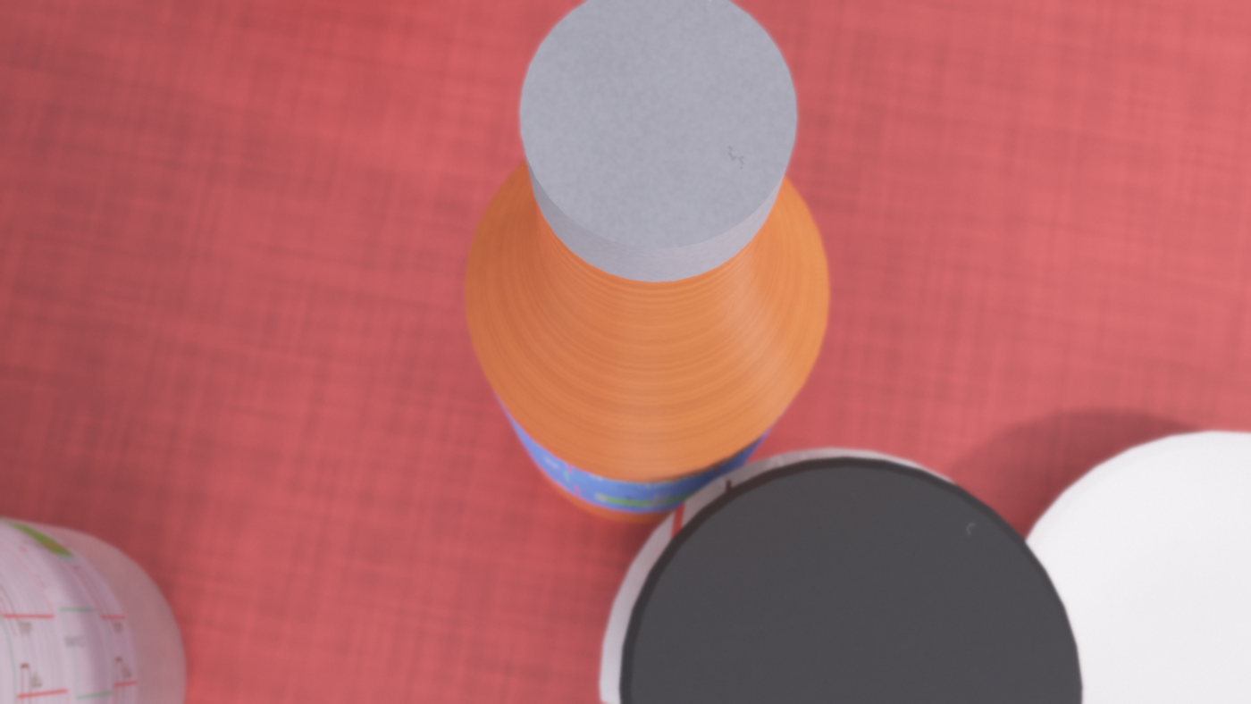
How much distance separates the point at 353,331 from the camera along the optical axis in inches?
16.01

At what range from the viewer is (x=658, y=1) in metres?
0.178

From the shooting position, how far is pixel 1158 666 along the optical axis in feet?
1.276

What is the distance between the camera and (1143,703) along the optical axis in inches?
15.26

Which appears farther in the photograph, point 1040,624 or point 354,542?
point 354,542

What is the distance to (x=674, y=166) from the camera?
0.175 meters

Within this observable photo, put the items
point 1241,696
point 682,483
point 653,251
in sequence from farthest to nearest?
point 1241,696 → point 682,483 → point 653,251

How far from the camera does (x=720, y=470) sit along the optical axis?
0.297 metres

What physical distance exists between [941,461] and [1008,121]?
8.9 cm

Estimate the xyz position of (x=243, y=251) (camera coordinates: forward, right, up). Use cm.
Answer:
(41.0, -9.6, 2.5)

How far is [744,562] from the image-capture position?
0.864 ft

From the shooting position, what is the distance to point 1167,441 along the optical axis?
0.377 metres

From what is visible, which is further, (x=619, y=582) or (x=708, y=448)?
(x=619, y=582)

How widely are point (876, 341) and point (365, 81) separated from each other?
0.146m

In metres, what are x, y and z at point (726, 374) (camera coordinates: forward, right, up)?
(0.241, 0.015, -0.003)

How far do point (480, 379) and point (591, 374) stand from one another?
6.68 inches

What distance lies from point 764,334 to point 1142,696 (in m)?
0.198
